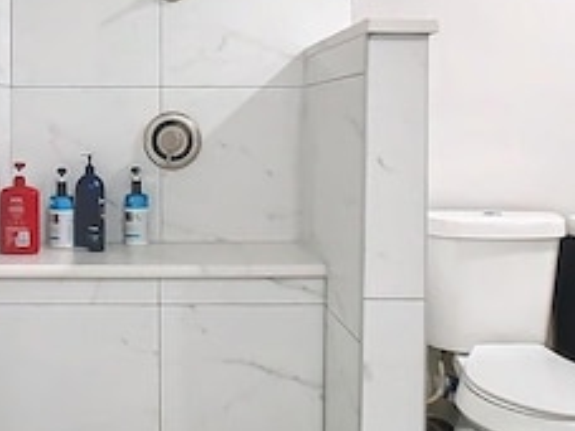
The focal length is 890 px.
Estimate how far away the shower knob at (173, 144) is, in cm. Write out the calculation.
Opposite edges: (172, 111), (172, 170)
True size ≈ 18.4 cm
Size in pixels = 170 − 111 = 59 px
Depth = focal length × true size / size in pixels = 890 × 18.4 / 59 = 277.6 cm
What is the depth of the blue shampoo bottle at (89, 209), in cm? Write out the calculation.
Opposite edges: (89, 154), (89, 252)
True size ≈ 29.1 cm
Size in pixels = 252 − 154 = 98 px
Depth = focal length × true size / size in pixels = 890 × 29.1 / 98 = 264.3 cm
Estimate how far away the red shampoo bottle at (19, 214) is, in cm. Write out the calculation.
Opposite edges: (19, 161), (19, 256)
True size ≈ 25.9 cm
Size in pixels = 256 − 161 = 95 px
Depth = focal length × true size / size in pixels = 890 × 25.9 / 95 = 242.6 cm
